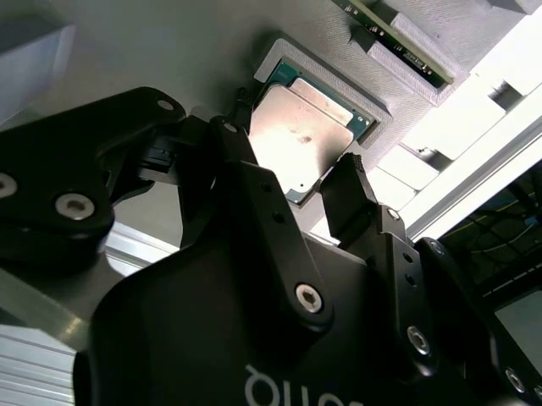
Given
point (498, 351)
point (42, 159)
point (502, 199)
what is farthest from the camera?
point (502, 199)

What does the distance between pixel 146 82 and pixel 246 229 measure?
9.6 centimetres

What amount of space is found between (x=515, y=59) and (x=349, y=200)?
0.094m

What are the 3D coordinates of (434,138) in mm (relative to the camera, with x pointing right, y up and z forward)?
(82, 31, 165)

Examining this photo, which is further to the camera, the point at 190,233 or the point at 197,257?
the point at 190,233

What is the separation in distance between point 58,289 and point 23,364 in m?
0.356

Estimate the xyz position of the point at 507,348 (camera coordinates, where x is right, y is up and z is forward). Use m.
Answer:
(0.067, -0.041, 0.093)

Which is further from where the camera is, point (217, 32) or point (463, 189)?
point (463, 189)

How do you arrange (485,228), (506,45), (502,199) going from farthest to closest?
(485,228) → (502,199) → (506,45)

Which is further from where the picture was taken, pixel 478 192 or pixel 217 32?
pixel 478 192

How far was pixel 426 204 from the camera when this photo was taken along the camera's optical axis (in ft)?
0.624

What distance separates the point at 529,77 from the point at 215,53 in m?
0.137

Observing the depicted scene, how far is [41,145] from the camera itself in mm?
70

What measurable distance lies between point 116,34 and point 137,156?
0.064 meters

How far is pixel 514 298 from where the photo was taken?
3.390 ft

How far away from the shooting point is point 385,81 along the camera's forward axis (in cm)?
14.0

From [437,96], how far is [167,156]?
0.314 feet

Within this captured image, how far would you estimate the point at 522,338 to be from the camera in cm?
101.3

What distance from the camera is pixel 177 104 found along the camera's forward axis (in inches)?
4.36

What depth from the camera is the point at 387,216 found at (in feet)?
0.405

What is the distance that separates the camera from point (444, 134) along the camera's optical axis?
0.164 metres

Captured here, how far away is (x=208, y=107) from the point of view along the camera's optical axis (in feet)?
0.486

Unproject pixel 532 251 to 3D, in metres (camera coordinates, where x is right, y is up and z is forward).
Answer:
(1.067, -0.203, 1.344)
